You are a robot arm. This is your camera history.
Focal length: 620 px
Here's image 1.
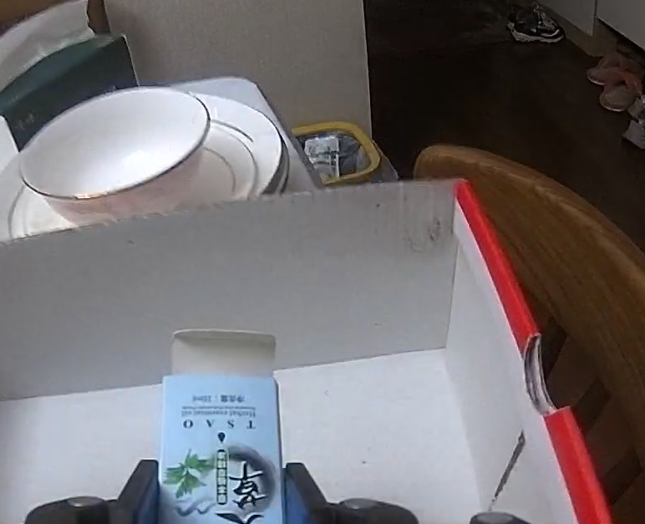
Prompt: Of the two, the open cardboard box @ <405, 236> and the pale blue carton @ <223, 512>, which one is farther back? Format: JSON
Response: {"answer": "open cardboard box"}

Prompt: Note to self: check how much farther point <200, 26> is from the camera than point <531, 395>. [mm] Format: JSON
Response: {"answer_mm": 1014}

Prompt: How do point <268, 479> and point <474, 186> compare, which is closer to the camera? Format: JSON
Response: {"answer": "point <268, 479>"}

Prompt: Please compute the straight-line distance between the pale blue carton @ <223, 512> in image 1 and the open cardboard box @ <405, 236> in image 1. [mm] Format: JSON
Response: {"answer_mm": 175}

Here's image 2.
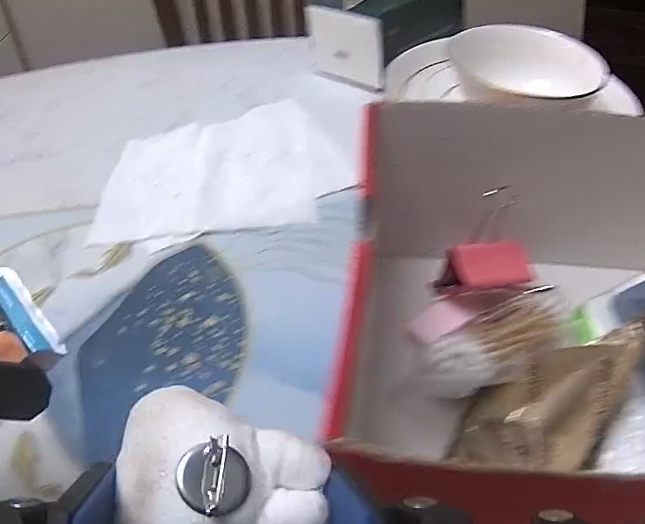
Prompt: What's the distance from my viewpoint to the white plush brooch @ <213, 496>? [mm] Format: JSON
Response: {"answer_mm": 124}

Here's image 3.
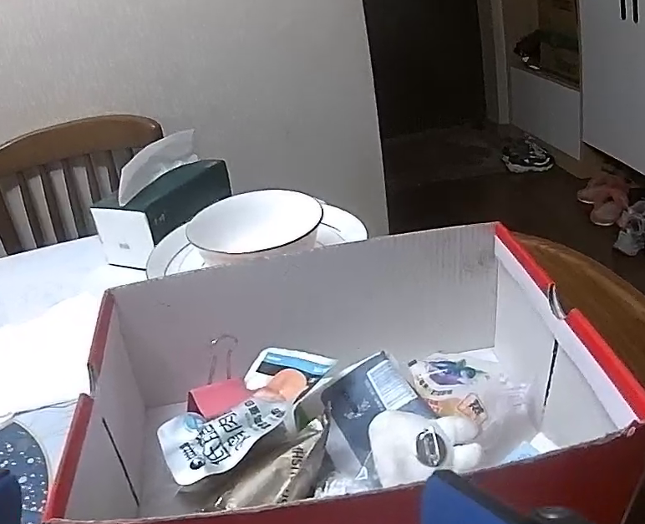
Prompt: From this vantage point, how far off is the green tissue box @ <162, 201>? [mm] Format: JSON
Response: {"answer_mm": 645}

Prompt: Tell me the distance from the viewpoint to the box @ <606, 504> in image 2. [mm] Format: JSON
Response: {"answer_mm": 173}

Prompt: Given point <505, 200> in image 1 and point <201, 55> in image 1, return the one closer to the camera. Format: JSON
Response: {"answer": "point <505, 200> in image 1"}

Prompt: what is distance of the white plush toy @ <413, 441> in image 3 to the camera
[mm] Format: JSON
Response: {"answer_mm": 298}

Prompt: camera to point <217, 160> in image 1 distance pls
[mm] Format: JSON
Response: {"answer_mm": 395}

